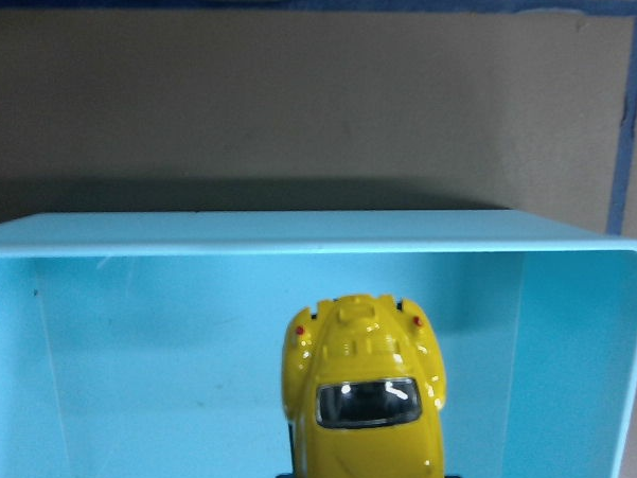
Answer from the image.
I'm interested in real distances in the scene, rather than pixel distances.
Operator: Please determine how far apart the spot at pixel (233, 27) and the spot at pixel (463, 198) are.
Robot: 16.6 centimeters
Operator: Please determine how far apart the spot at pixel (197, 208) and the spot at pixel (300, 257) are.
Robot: 6.8 centimeters
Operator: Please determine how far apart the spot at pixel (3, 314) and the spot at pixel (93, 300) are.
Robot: 4.9 centimeters
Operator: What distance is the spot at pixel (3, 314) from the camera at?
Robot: 26.8 centimeters
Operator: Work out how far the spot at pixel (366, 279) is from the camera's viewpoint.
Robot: 30.9 centimeters
